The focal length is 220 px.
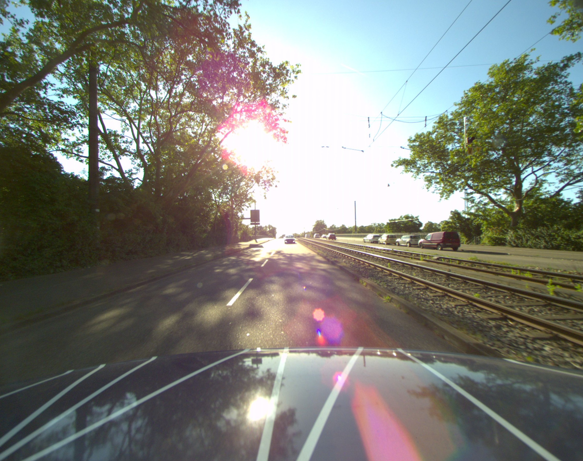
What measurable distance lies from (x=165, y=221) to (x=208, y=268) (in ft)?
24.8

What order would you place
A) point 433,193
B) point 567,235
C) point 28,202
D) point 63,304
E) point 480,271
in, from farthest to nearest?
point 433,193 > point 567,235 > point 480,271 > point 28,202 > point 63,304

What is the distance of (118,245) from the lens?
1185cm

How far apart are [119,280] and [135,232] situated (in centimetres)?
638

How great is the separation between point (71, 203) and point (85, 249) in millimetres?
2090

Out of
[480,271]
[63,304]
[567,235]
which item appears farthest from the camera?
[567,235]

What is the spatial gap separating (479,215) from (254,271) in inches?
1017

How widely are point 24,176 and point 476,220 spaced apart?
3343cm

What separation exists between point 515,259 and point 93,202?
79.7ft

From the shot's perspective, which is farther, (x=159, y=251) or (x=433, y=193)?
(x=433, y=193)

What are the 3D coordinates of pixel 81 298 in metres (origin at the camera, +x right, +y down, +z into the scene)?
(-5.70, 1.83, 5.74)

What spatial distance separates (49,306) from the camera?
5.05 metres

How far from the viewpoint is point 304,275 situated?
8820 millimetres

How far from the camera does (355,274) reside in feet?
26.5

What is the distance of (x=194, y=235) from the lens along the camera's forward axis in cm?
2180

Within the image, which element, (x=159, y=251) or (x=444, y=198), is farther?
(x=444, y=198)

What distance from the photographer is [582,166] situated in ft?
71.8

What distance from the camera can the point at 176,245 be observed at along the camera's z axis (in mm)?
17787

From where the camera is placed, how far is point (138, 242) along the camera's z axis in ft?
43.0

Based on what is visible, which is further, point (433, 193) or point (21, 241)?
point (433, 193)

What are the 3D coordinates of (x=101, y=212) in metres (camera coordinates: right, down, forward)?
(-10.35, -0.94, 11.72)

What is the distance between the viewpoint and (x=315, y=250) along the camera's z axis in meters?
19.5

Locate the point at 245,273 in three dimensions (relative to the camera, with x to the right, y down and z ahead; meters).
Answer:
(-2.08, 1.91, 9.68)
